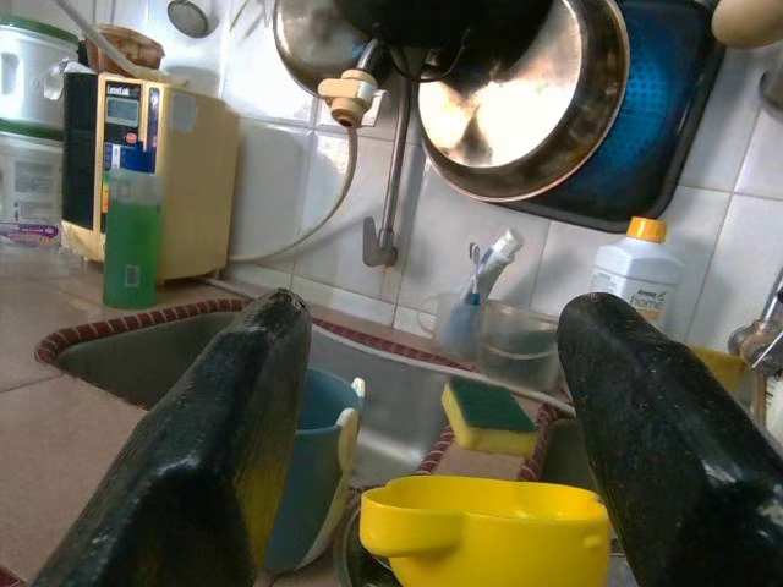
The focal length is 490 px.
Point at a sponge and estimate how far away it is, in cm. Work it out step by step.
Position in the image: (487, 421)
Opposite edges: (445, 410), (535, 428)
Apparent span = sqrt((535 - 445)^2 + (428 - 410)^2) = 92 px
Physical span ≈ 8.6 cm
Depth = focal length * physical span / apparent span = 490 * 8.6 / 92 = 45.8 cm
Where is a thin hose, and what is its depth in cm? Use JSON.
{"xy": [313, 229], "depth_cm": 76.7}
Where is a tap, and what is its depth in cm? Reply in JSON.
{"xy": [756, 343], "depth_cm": 54.9}
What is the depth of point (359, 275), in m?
0.776
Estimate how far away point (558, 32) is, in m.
0.538
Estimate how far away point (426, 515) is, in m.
0.195
